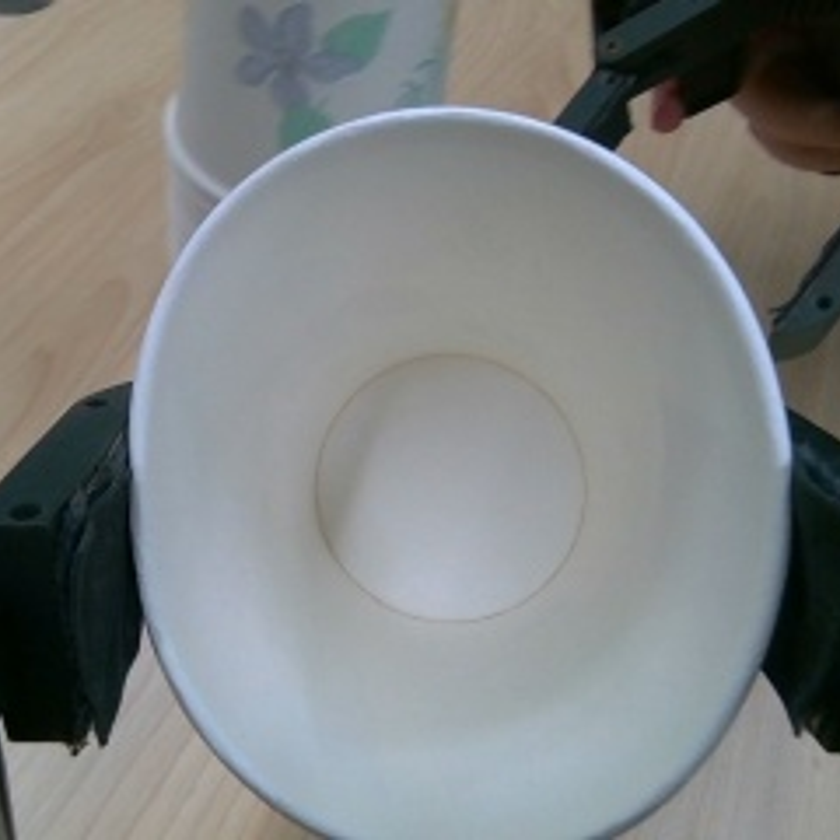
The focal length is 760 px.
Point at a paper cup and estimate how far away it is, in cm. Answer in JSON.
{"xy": [299, 64], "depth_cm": 15.5}
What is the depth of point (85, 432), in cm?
8.4
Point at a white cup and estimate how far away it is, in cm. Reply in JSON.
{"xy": [463, 449], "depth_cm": 11.8}
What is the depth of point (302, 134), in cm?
16.7
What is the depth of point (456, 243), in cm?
9.7
